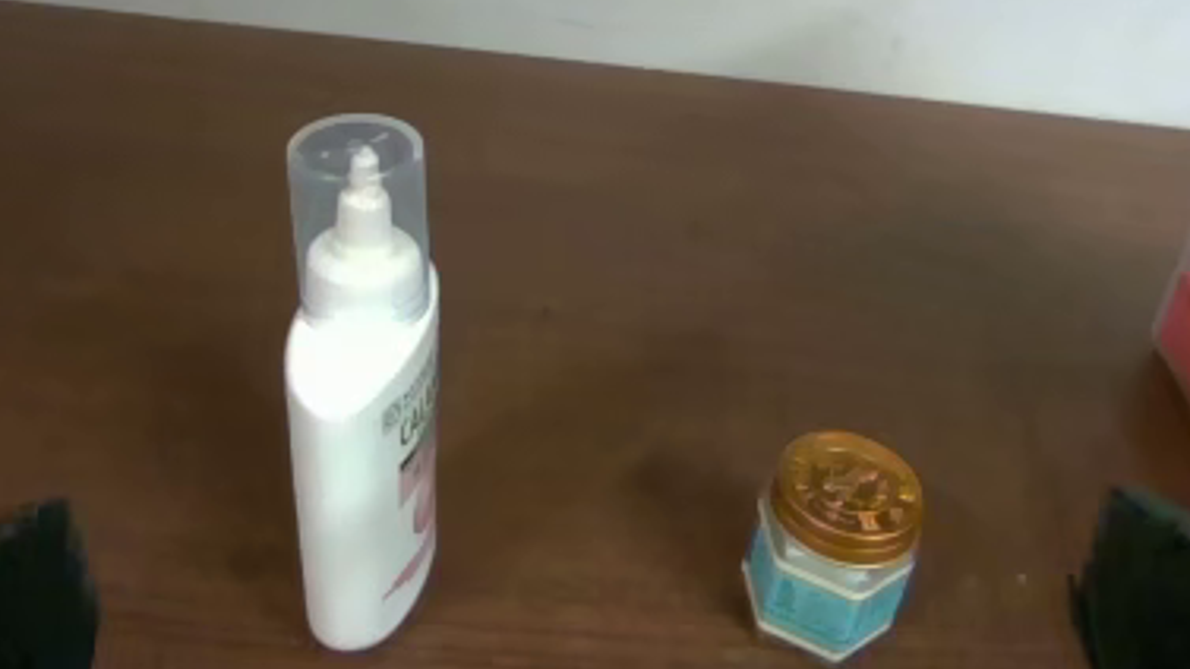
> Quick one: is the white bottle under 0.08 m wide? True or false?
True
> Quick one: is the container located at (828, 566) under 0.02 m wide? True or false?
False
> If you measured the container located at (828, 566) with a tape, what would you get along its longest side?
0.060 m
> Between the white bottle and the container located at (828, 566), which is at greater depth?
The container
